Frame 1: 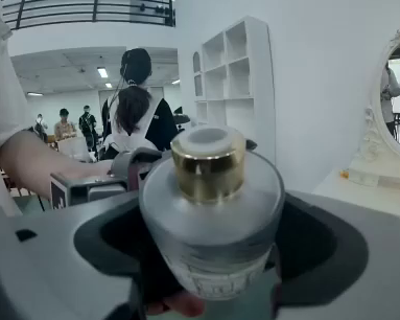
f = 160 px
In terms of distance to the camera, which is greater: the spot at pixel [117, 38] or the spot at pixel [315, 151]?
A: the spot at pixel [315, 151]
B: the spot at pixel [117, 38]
B
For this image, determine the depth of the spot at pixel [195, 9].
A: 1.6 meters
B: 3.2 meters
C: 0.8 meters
A
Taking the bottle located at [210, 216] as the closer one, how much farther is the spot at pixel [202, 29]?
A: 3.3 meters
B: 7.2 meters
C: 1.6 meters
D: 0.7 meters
C
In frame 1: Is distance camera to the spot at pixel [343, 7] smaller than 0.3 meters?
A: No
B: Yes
A
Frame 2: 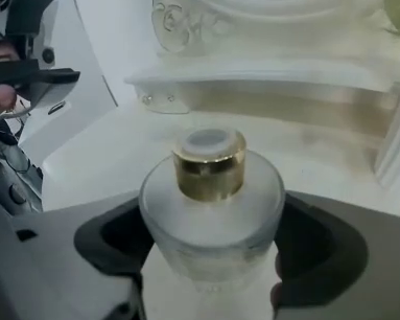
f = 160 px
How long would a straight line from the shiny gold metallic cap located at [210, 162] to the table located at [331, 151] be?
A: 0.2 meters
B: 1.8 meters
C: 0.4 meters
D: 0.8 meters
A
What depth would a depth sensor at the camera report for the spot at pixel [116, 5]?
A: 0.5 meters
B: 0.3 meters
B
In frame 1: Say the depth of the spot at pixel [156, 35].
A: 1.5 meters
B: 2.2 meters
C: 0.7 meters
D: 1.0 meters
B
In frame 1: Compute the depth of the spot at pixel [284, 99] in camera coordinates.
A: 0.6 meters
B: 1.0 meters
B
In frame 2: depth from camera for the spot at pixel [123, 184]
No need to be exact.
0.2 meters.
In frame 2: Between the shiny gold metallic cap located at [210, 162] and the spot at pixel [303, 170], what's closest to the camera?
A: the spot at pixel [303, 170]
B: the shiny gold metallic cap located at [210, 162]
B
